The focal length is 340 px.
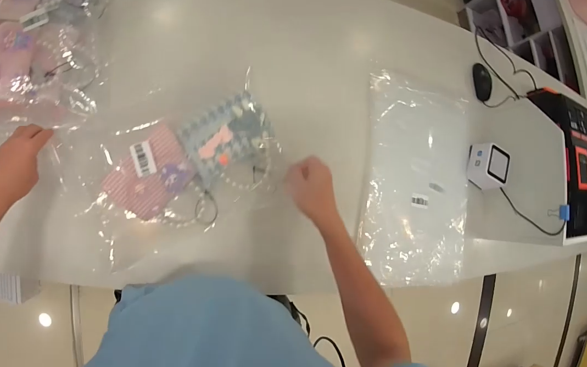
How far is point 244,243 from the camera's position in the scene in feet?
1.95

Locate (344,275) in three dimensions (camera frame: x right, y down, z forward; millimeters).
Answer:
(78, 136, 490)

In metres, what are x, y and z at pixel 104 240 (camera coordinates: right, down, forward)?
(-0.323, 0.101, 0.513)

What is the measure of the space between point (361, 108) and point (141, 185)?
0.46 meters

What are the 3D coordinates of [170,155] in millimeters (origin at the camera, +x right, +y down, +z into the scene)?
(-194, -46, 512)

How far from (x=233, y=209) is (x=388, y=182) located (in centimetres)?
33.1

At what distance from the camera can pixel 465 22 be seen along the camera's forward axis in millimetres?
1966

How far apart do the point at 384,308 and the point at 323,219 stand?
16.7 centimetres

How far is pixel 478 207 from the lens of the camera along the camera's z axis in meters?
0.79

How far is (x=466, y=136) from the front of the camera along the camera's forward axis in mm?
788

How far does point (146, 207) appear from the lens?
505 mm

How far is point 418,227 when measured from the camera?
0.71m

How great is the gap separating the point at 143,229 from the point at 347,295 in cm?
35.5

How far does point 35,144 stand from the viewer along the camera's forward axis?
390 millimetres

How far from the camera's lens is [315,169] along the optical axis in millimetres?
566

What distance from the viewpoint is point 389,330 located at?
1.374 feet

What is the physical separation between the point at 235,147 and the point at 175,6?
318 millimetres
